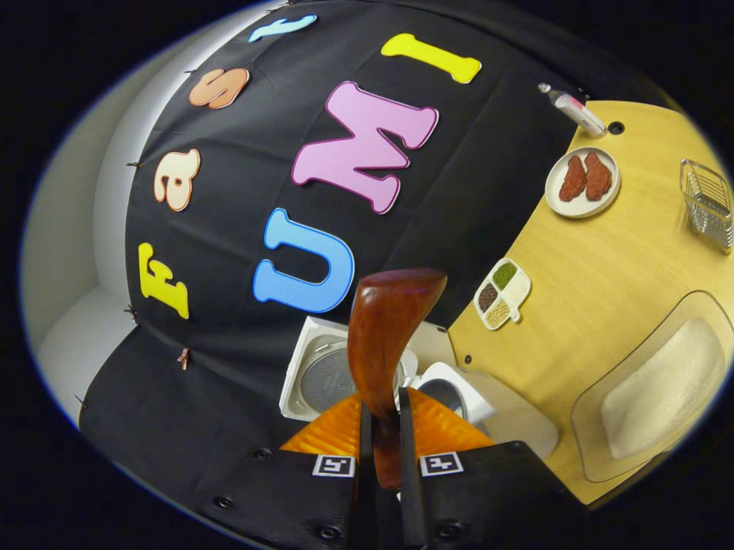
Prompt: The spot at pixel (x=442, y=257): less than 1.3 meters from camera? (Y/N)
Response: Y

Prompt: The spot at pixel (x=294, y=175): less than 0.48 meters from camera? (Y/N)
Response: N

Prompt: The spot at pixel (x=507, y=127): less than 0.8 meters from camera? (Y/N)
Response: Y

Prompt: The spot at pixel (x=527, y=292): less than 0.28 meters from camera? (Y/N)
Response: N

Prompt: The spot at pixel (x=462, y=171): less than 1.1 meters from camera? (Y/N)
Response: Y

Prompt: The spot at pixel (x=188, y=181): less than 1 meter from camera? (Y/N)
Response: Y

